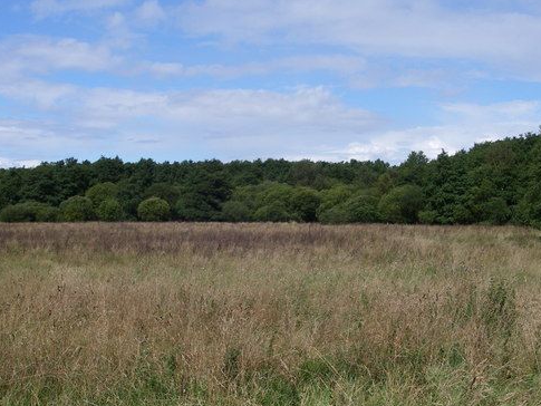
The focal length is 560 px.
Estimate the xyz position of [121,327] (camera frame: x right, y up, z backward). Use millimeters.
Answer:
(-1497, -1245, -5602)

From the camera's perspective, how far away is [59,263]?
12.4 m

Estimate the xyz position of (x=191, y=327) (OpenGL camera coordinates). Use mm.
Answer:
(-799, -1253, -5650)

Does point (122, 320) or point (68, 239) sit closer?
point (122, 320)

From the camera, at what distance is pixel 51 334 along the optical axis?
524 cm

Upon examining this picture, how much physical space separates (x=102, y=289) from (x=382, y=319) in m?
3.59

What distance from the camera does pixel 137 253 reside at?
44.6 feet

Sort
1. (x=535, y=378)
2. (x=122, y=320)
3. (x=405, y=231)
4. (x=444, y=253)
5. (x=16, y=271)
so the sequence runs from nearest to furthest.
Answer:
(x=535, y=378) → (x=122, y=320) → (x=16, y=271) → (x=444, y=253) → (x=405, y=231)

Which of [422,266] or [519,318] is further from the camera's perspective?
[422,266]

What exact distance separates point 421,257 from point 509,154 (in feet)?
148

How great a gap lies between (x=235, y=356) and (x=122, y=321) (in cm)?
159

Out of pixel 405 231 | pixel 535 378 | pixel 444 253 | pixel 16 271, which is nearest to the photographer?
pixel 535 378

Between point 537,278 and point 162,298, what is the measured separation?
7.40 metres

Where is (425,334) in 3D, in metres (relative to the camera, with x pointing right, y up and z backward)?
(1.52, -1.28, -5.54)

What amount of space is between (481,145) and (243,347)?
213ft

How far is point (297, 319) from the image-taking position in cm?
619

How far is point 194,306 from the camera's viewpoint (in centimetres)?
645

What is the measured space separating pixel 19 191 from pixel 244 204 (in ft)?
71.6

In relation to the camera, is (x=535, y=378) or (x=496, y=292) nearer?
(x=535, y=378)

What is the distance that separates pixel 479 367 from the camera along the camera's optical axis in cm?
475

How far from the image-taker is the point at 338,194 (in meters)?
55.3

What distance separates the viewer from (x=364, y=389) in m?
4.61

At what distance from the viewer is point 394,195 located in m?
45.5
